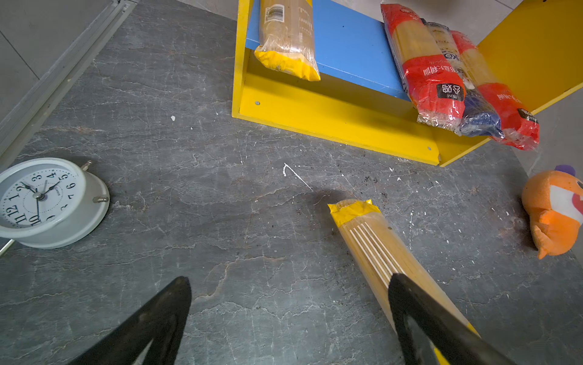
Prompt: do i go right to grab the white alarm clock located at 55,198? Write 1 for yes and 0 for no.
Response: 0

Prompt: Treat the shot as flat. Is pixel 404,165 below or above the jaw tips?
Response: above

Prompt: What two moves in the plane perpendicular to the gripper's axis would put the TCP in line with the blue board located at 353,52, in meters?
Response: right 0.105 meters, then up 0.103 meters

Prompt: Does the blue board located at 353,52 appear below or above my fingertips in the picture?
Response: above

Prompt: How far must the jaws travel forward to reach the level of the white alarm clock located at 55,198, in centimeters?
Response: ~12.0 centimeters

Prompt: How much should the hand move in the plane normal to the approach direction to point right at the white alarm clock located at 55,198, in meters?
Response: left 0.243 meters, then down 0.030 meters

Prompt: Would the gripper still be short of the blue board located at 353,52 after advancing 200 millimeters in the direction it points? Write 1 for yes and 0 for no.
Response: 1

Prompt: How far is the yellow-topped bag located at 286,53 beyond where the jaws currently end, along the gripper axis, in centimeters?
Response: ~20.0 centimeters

